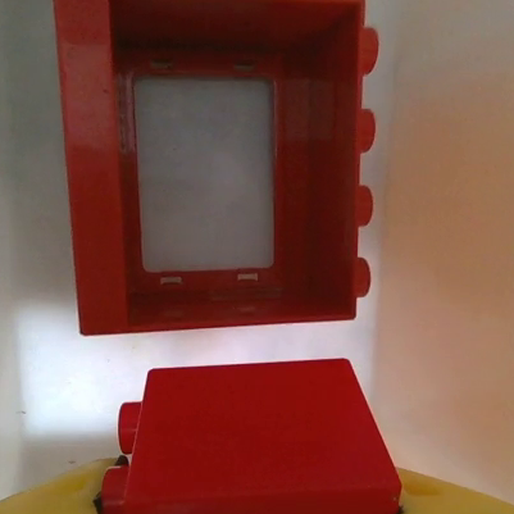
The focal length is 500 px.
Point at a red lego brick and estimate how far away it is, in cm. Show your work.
Location: (262, 490)
Edge pixels: (123, 487), (399, 487)
Size in pixels = 399 − 123 = 276 px
Real size ≈ 3.6 cm
Depth = focal length × real size / size in pixels = 500 × 3.6 / 276 = 6.5 cm
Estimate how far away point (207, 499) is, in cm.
6.3
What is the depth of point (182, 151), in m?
0.126
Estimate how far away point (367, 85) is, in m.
0.131
